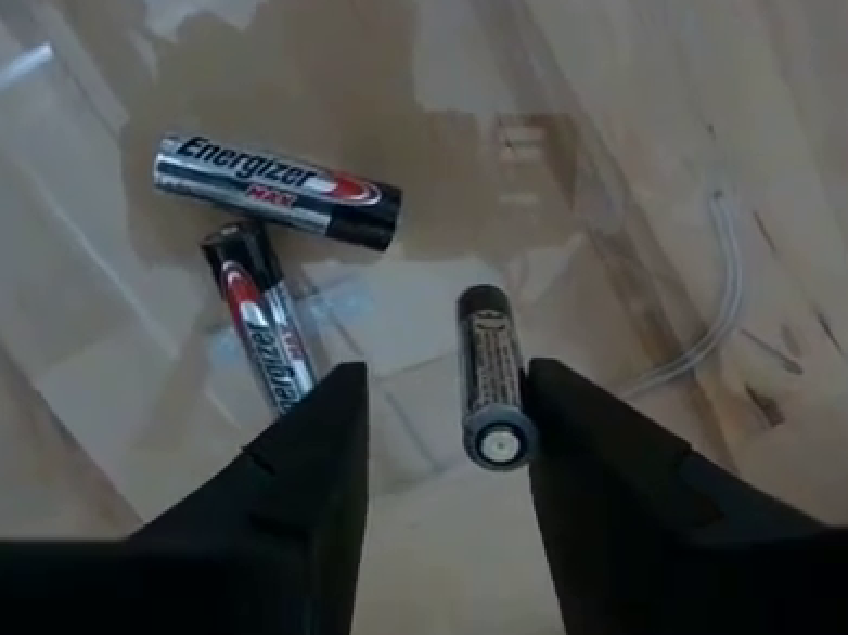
The longest measurement of the small battery at pixel 285,191 is around 2 in.
Between the silvery-grey battery at pixel 497,425 and the dark battery at pixel 241,258, the more distant from the lens is the dark battery.
